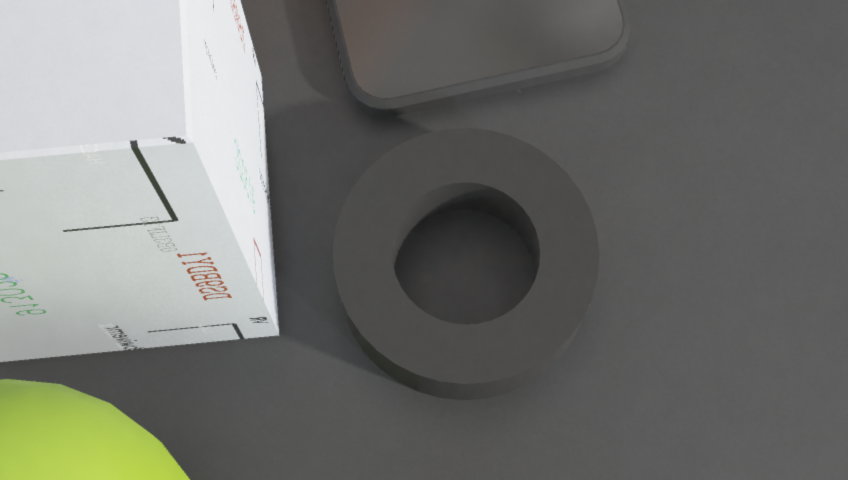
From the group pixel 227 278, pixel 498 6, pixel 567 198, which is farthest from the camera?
pixel 498 6

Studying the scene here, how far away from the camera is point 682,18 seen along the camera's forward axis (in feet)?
1.112

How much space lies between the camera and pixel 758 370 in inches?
12.36

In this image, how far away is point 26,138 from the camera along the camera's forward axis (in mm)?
198

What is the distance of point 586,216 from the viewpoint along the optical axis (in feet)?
0.999

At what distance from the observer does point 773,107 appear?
332mm

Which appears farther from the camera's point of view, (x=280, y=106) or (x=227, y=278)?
(x=280, y=106)

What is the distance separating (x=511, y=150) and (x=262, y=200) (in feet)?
0.183

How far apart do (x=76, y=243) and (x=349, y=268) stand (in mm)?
77

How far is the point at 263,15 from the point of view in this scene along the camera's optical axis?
1.114 ft

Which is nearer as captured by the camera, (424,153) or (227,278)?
(227,278)

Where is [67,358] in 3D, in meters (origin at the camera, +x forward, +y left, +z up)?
(0.315, 0.080, -0.027)

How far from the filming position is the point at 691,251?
1.056 feet

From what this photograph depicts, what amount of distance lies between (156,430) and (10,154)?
0.125m

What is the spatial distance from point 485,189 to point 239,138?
65 mm

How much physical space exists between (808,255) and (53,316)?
0.551 feet

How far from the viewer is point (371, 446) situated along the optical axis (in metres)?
0.309

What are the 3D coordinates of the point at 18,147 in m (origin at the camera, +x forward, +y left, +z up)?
(0.198, 0.057, 0.013)

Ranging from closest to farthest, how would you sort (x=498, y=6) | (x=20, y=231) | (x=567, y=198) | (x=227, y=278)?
(x=20, y=231)
(x=227, y=278)
(x=567, y=198)
(x=498, y=6)

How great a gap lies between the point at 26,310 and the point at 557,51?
5.29 inches

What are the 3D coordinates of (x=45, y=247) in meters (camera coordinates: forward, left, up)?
(0.238, 0.064, -0.001)

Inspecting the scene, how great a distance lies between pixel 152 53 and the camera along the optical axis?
0.202 meters

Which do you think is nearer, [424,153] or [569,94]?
[424,153]
